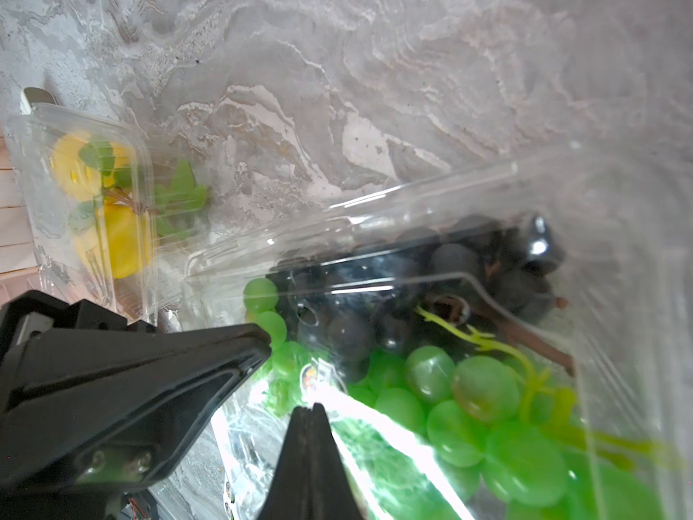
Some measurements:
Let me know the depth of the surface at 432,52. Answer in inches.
Roughly 4.9in.
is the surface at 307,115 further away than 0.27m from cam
Nope.
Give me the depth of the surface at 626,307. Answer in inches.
Roughly 4.6in.
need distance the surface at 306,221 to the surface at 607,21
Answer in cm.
Roughly 13.8cm.
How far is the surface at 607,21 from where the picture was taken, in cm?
Roughly 10.3cm.
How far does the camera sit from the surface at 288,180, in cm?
Roughly 17.4cm.
